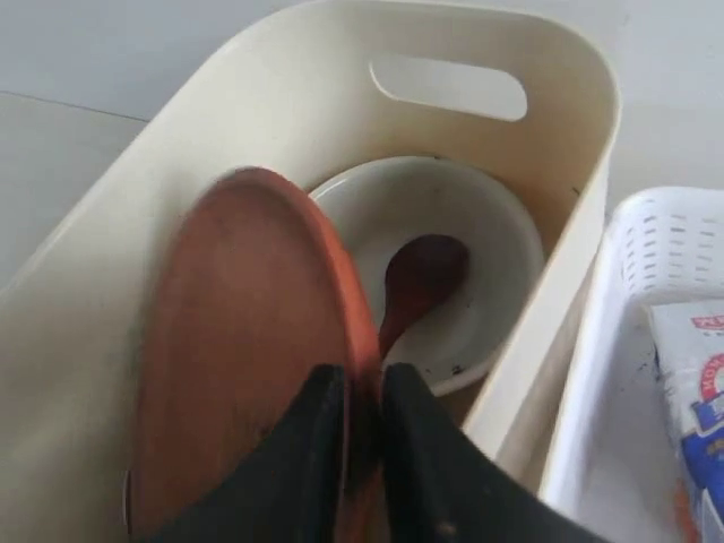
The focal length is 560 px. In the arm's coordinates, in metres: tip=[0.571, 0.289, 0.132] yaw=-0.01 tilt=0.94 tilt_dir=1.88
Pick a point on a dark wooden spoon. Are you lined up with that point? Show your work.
Dark wooden spoon: pixel (421, 277)
Spot straight below the gripper: (366, 406)
Error right in the image: about -0.021 m, after correcting for the viewing angle (in raw pixels, the point is right of the landing spot)
Error up in the image: about 0.095 m
Image right, in the arm's axes = (cos(yaw), sin(yaw)) = (cos(-0.01), sin(-0.01)) = (1.000, -0.010)
Image up, in the arm's axes = (-sin(yaw), cos(yaw)) = (0.010, 1.000)
Move = error right * image right + error up * image up = -0.021 * (1.000, -0.010) + 0.095 * (0.010, 1.000) = (-0.020, 0.095) m
Target = tip + move = (0.571, 0.289) + (-0.020, 0.095) = (0.551, 0.384) m
Distance to move = sqrt((-0.020)^2 + 0.095^2) = 0.097 m
Lined up (within 0.02 m)? 0.097 >= 0.02, so no
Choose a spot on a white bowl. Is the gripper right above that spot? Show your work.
White bowl: pixel (498, 238)
Spot straight below the gripper: (366, 406)
Error right in the image: about 0.019 m
Error up in the image: about 0.106 m
Image right, in the arm's axes = (cos(yaw), sin(yaw)) = (cos(-0.01), sin(-0.01)) = (1.000, -0.010)
Image up, in the arm's axes = (-sin(yaw), cos(yaw)) = (0.010, 1.000)
Move = error right * image right + error up * image up = 0.019 * (1.000, -0.010) + 0.106 * (0.010, 1.000) = (0.020, 0.106) m
Target = tip + move = (0.571, 0.289) + (0.020, 0.106) = (0.591, 0.395) m
Distance to move = sqrt(0.020^2 + 0.106^2) = 0.108 m
Lined up (within 0.02 m)? 0.108 >= 0.02, so no
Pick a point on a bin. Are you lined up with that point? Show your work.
Bin: pixel (566, 148)
Spot straight below the gripper: (366, 406)
Error right in the image: about 0.054 m
Error up in the image: about 0.112 m
Image right, in the arm's axes = (cos(yaw), sin(yaw)) = (cos(-0.01), sin(-0.01)) = (1.000, -0.010)
Image up, in the arm's axes = (-sin(yaw), cos(yaw)) = (0.010, 1.000)
Move = error right * image right + error up * image up = 0.054 * (1.000, -0.010) + 0.112 * (0.010, 1.000) = (0.055, 0.111) m
Target = tip + move = (0.571, 0.289) + (0.055, 0.111) = (0.626, 0.400) m
Distance to move = sqrt(0.055^2 + 0.111^2) = 0.124 m
Lined up (within 0.02 m)? 0.124 >= 0.02, so no
